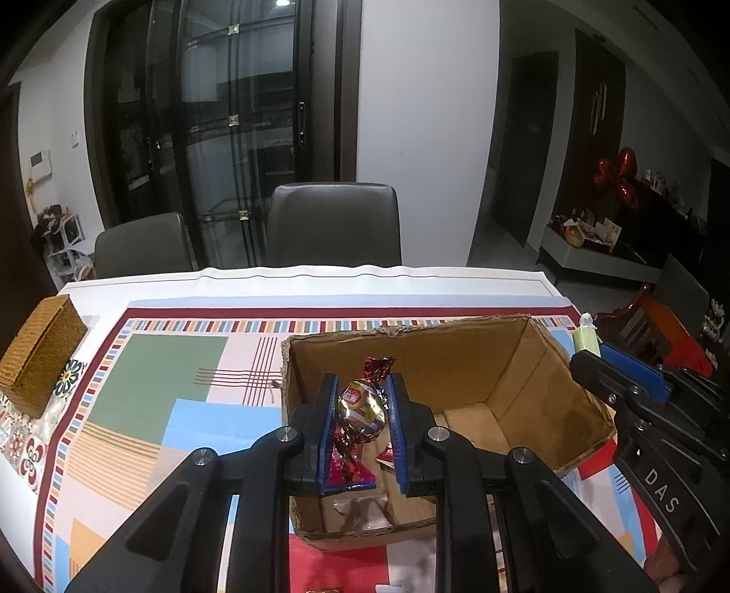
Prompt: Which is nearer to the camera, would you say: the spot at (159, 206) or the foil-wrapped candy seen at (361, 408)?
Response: foil-wrapped candy seen at (361, 408)

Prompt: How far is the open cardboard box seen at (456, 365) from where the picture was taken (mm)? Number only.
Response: 261

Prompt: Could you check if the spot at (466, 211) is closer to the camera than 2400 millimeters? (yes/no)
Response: yes

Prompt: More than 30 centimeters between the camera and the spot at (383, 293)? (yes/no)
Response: yes

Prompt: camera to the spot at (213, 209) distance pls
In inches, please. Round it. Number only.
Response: 51

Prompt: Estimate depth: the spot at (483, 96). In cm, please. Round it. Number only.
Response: 86

